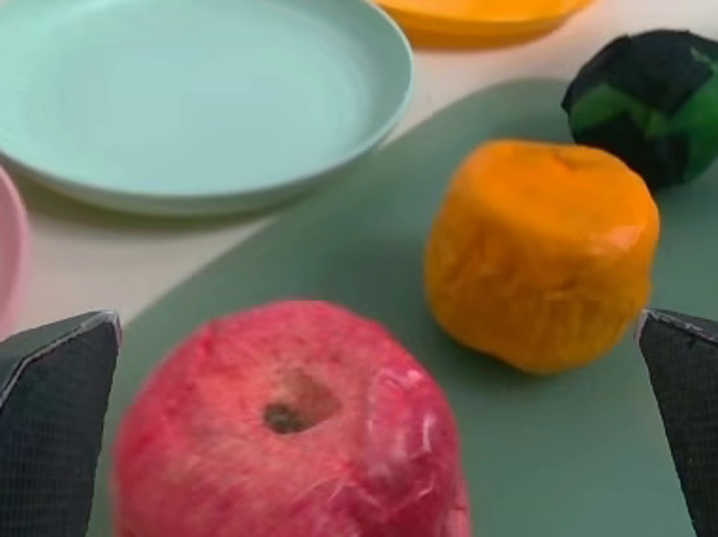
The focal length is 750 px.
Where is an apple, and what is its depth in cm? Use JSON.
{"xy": [284, 517], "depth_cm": 12.2}
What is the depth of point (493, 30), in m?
0.373
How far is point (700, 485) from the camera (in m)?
0.088
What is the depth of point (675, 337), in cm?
9.3
